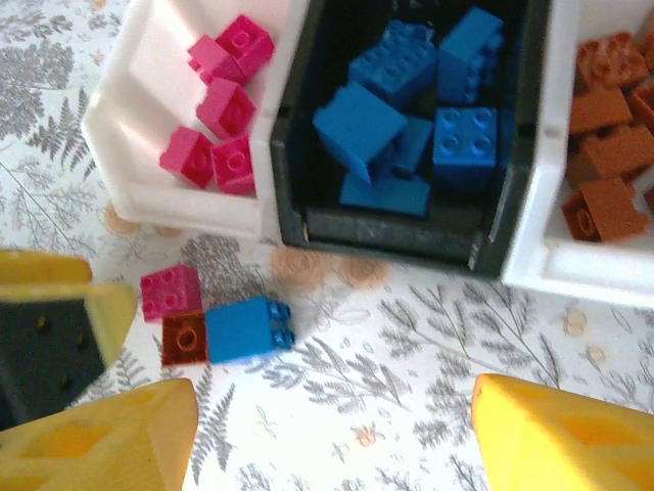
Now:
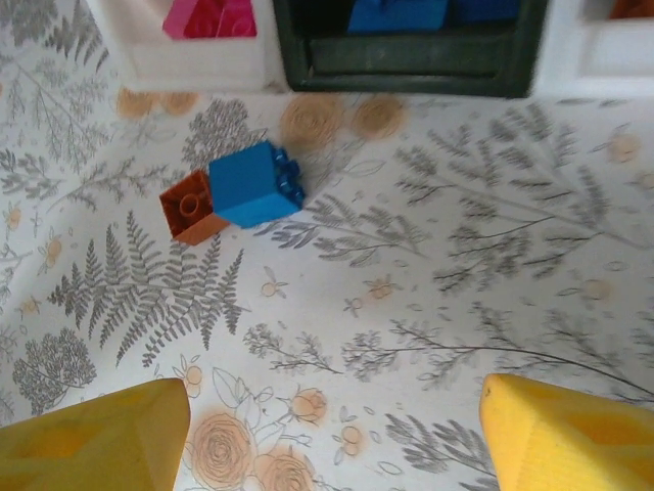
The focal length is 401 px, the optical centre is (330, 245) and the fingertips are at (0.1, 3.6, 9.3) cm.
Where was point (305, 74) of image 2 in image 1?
[299, 235]
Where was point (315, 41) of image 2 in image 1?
[311, 211]
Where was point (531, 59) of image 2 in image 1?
[502, 258]
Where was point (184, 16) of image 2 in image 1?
[182, 155]
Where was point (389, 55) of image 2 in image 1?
[378, 233]
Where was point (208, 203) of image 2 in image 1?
[203, 343]
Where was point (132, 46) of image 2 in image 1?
[128, 182]
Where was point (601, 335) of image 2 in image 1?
out of view
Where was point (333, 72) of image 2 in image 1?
[326, 238]
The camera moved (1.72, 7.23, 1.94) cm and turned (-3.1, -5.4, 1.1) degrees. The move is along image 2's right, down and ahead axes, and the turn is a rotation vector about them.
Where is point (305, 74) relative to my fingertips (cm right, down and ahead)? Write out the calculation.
Same point in image 1: (299, 235)
Lens distortion: small
Corrected for the turn = (299, 235) rotated by (3.1, 5.4, -1.1) degrees = (336, 214)
Shift in y = 214 - 74 = 140 px
Pixels from centre = 214 - 245 = -31 px
Depth = (focal length × move down - pixels from centre × move ahead) / shift = (401 × 7.23 - (-31) × 1.94) / 140 = (2899.23 - (-60.14)) / 140 = 2959.37 / 140 = 21.1 cm
Right of the camera = (x - centre x) × depth / focal length = (305 - 330) × 21.1 / 401 = -1.3 cm
Down from the camera = (y - centre y) × depth / focal length = (74 - 245) × 21.1 / 401 = -9.0 cm
From the fingertips = (right, down, depth) - fingertips = (-1.3, -9.0, 21.1) - (0.1, 3.6, 9.3) = (-1.4, -12.6, 11.8) cm
If I closed now, would that point be between the fingertips? no
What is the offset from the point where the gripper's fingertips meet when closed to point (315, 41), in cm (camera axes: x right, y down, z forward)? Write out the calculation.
Same point in image 1: (311, 211)
Lens distortion: small
Corrected for the turn = (311, 211) rotated by (3.1, 5.4, -1.1) degrees = (348, 189)
Shift in y = 189 - 41 = 148 px
Pixels from centre = 189 - 245 = -56 px
Depth = (focal length × move down - pixels from centre × move ahead) / shift = (401 × 7.23 - (-56) × 1.94) / 148 = (2899.23 - (-108.64)) / 148 = 3007.87 / 148 = 20.3 cm
Right of the camera = (x - centre x) × depth / focal length = (315 - 330) × 20.3 / 401 = -0.8 cm
Down from the camera = (y - centre y) × depth / focal length = (41 - 245) × 20.3 / 401 = -10.3 cm
From the fingertips = (right, down, depth) - fingertips = (-0.8, -10.3, 20.3) - (0.1, 3.6, 9.3) = (-0.9, -13.9, 11.0) cm
If I closed now, would that point be between the fingertips? no
